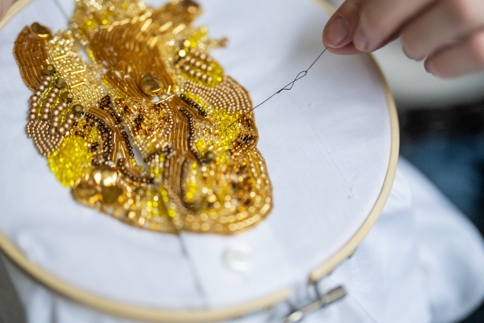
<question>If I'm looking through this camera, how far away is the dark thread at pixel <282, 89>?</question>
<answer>16.8 cm</answer>
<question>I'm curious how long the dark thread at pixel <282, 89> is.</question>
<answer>5.2 cm</answer>
